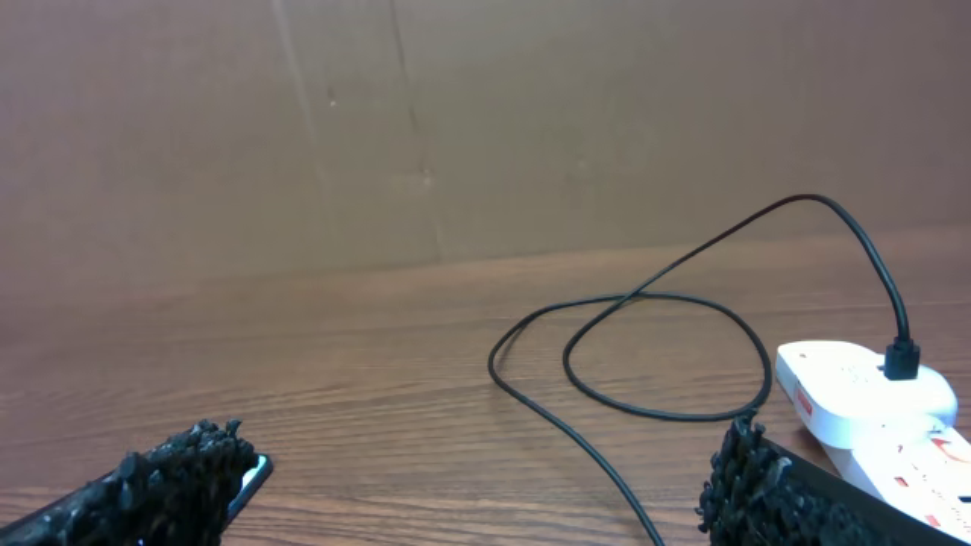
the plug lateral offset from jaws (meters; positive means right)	0.225
